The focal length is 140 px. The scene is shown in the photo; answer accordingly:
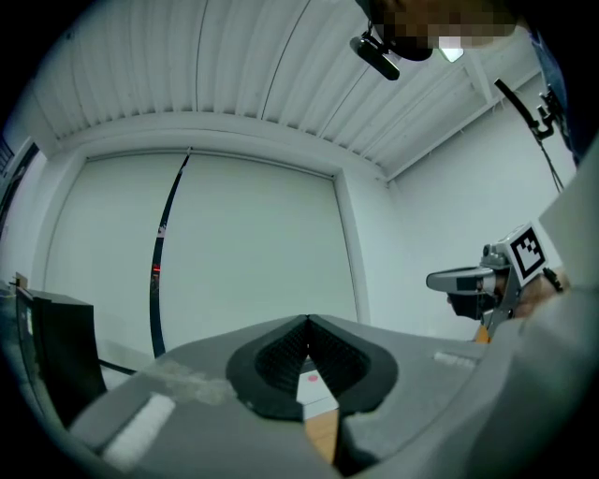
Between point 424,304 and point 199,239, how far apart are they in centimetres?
253.6

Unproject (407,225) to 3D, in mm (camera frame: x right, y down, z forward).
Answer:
(1500, -246, 1740)

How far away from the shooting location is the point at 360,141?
151.3 centimetres

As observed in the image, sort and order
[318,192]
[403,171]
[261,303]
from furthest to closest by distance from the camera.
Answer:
1. [403,171]
2. [318,192]
3. [261,303]

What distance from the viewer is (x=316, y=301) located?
1148mm

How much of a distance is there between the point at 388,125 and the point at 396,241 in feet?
4.761

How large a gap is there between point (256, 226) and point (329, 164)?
1127mm

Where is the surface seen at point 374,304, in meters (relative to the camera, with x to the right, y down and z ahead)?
(0.666, 0.569, 1.162)

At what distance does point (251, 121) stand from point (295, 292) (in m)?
1.748

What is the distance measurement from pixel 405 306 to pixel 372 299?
0.603 metres

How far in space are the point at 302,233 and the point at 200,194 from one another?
99.5 centimetres

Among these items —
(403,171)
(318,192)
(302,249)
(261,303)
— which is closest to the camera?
(261,303)

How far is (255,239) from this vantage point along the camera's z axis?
1123 mm

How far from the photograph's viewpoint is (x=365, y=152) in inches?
65.59

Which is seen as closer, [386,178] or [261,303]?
[261,303]

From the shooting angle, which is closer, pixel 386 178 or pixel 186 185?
pixel 186 185

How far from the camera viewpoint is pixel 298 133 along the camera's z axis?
1356 millimetres

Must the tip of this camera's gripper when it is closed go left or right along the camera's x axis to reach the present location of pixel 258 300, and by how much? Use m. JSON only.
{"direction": "left", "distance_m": 0.337}

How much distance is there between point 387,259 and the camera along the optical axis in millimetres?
1419

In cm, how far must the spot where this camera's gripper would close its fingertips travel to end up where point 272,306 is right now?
103.0

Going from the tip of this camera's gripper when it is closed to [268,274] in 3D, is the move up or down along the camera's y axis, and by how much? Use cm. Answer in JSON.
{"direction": "down", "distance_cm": 19.5}

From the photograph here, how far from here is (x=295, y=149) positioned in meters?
1.314

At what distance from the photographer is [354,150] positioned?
1.644 meters

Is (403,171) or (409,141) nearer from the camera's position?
(409,141)

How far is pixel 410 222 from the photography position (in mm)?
1700

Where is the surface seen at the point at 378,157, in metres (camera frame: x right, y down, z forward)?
(1.124, -1.270, 1.755)

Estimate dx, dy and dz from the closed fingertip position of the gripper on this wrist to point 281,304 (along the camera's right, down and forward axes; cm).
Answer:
(-17.5, 42.6, 93.0)
